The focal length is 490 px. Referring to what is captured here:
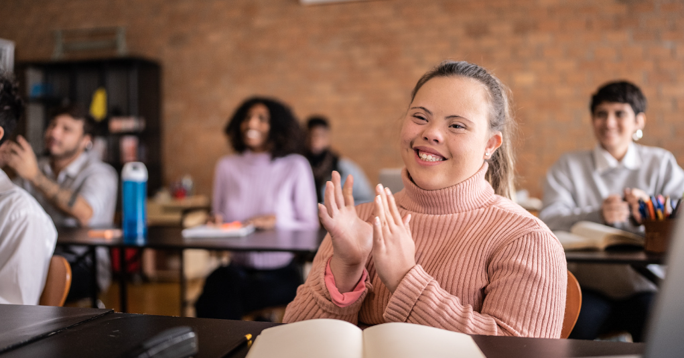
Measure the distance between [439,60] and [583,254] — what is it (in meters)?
3.34

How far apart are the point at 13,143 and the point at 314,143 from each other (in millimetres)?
2371

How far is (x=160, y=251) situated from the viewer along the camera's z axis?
15.0 feet

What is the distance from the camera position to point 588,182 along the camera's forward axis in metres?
2.37

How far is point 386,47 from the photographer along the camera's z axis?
482cm

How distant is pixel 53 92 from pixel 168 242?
4.34m

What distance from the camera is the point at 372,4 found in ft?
15.8

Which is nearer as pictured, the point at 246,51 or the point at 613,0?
the point at 613,0

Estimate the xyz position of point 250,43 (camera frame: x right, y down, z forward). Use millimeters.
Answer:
(-955, -1422, 5184)

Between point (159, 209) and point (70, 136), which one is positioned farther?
point (159, 209)

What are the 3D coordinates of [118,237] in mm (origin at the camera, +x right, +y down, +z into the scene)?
(-985, 258, 2178)

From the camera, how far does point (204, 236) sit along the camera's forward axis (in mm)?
2197

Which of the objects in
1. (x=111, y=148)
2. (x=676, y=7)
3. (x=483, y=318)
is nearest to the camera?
(x=483, y=318)

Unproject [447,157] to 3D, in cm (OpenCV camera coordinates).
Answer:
(23, -5, 108)

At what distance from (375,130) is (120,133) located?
265 cm

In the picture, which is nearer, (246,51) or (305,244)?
(305,244)

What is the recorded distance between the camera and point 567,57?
4.40m

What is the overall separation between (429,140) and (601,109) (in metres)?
1.58

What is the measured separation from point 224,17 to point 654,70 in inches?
163

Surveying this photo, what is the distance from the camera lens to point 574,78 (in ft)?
14.4

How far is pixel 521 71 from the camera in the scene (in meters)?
4.50

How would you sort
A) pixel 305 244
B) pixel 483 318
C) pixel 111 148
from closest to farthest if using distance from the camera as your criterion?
pixel 483 318 < pixel 305 244 < pixel 111 148

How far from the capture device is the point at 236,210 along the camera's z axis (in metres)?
2.65
